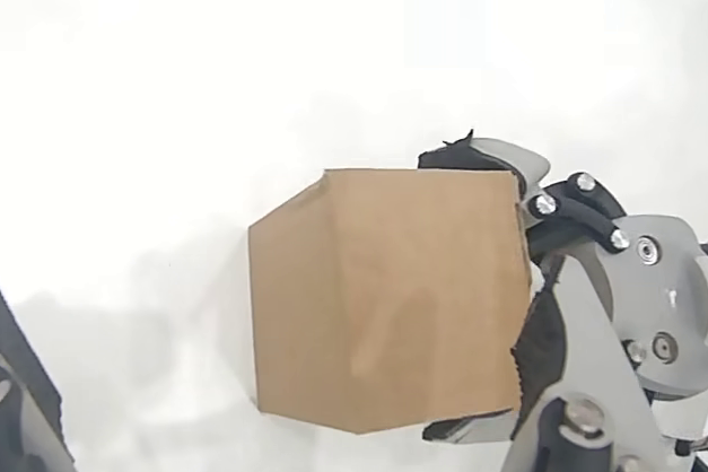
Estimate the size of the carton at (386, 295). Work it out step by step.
True span ≈ 10.8 cm
Opposite edges: (251, 315), (531, 275)
Span in pixels = √((531 − 251)² + (315 − 275)²) = 283 px
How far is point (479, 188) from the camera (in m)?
0.184
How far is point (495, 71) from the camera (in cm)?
32.4
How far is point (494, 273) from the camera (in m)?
0.181
